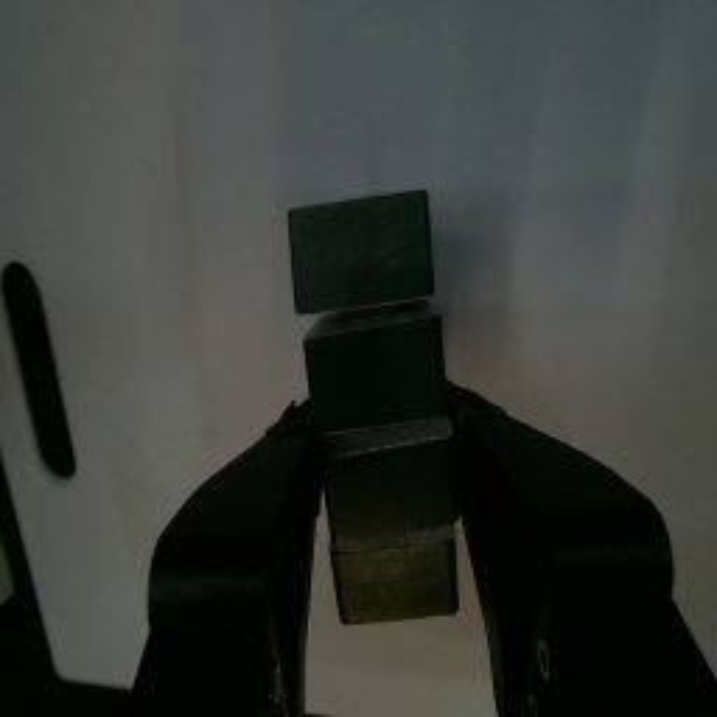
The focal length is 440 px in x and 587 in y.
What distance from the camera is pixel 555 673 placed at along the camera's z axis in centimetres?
7.4

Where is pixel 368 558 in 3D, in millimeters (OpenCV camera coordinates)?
(2, 36, 104)

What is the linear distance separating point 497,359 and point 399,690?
121mm

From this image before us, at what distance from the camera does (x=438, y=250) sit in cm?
15.1

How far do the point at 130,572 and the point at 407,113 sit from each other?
0.200 meters

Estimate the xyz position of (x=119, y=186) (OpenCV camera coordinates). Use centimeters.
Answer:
(-9.4, -5.0, 16.8)

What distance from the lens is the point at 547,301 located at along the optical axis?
147 mm

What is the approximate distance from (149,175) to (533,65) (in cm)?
13.8

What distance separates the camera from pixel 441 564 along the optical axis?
0.340 ft

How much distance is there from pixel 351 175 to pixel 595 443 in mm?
111

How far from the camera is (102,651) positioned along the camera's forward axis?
22.6 centimetres

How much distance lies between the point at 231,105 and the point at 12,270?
0.116 m

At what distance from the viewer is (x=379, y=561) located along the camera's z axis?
0.341ft

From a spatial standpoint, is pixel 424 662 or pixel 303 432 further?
pixel 424 662

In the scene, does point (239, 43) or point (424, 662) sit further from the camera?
point (424, 662)

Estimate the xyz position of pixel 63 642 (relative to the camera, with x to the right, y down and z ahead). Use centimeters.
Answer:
(-15.9, 11.3, 23.1)

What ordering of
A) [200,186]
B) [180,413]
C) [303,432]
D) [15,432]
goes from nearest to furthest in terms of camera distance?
[303,432], [200,186], [180,413], [15,432]

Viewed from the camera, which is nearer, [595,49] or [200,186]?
[595,49]

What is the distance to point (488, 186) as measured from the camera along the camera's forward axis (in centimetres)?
14.3

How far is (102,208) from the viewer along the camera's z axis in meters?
0.172

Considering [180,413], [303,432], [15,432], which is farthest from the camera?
[15,432]

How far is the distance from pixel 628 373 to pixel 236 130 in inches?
5.90

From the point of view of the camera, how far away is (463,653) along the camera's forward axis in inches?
7.21
